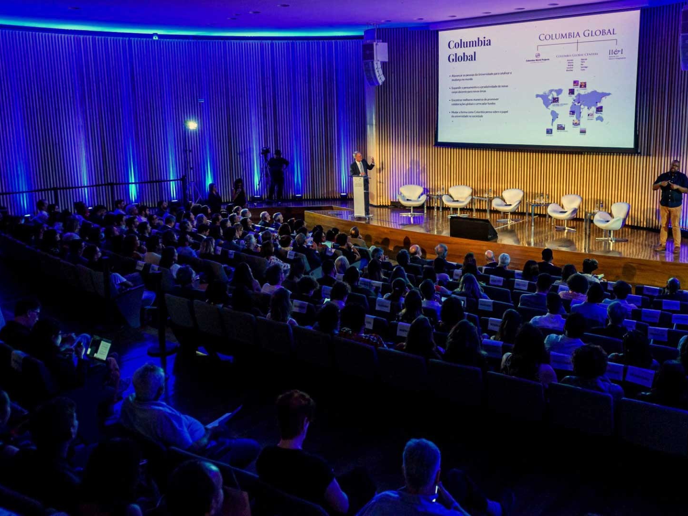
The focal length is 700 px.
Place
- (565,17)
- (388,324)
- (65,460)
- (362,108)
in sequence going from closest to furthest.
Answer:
1. (65,460)
2. (388,324)
3. (565,17)
4. (362,108)

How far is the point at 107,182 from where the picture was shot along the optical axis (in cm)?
1698

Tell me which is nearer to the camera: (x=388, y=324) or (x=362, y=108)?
(x=388, y=324)

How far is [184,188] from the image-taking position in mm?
17515

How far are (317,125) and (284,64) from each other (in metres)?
1.76

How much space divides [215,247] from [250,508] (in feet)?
23.9

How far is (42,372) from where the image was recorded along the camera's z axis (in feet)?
14.9

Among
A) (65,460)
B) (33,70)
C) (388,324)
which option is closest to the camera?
(65,460)

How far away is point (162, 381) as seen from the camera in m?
3.82

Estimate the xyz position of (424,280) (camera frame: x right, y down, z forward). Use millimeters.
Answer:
(798, 223, 6870)

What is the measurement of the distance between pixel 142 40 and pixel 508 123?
8983 mm

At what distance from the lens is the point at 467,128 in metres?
15.1

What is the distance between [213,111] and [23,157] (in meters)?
4.64

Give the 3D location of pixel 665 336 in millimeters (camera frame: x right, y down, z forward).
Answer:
(2719, 665, 5805)

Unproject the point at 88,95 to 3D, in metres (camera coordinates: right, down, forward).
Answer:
(-5.90, -3.76, 16.56)

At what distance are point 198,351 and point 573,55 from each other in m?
9.42

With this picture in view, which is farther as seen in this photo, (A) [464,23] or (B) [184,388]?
(A) [464,23]

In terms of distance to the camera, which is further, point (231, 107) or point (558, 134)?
point (231, 107)

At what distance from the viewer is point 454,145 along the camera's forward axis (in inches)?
606

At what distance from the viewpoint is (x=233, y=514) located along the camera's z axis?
276 centimetres

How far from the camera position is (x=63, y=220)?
1148cm

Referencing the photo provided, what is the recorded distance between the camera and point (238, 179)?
1722 centimetres

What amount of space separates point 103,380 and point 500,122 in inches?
442
